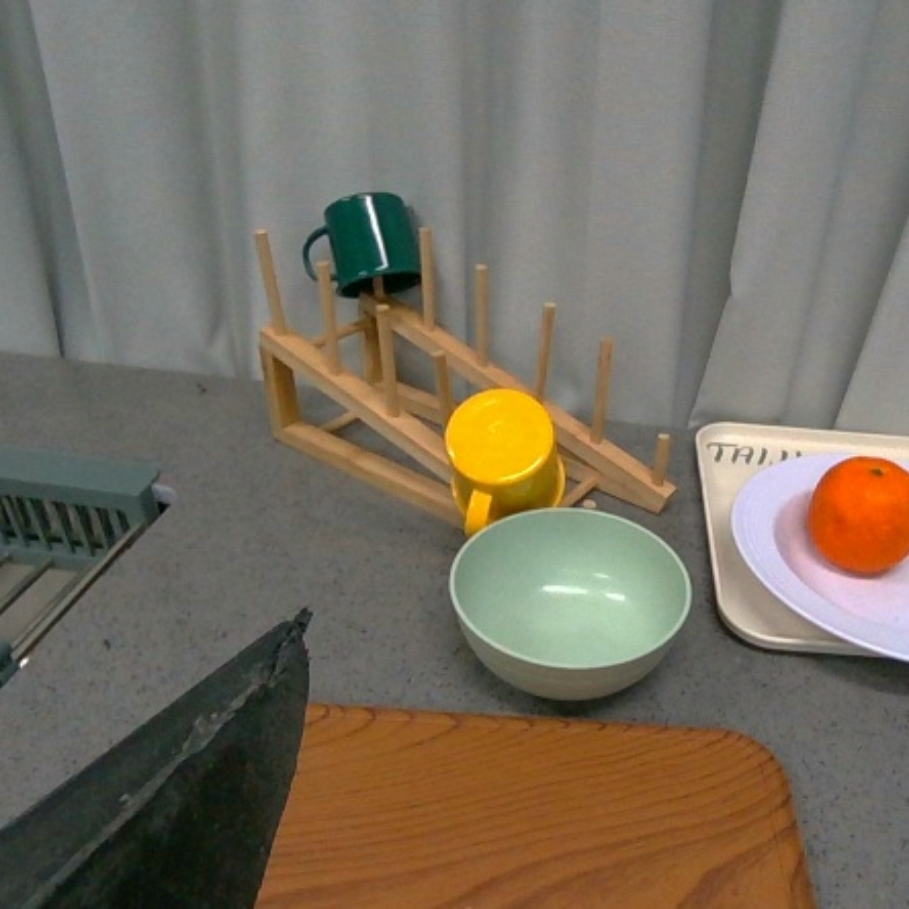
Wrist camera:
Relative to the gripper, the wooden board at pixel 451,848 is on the left.
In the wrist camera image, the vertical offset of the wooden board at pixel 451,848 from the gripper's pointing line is 256 millimetres down.
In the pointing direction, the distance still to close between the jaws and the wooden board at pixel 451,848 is 165 millimetres.
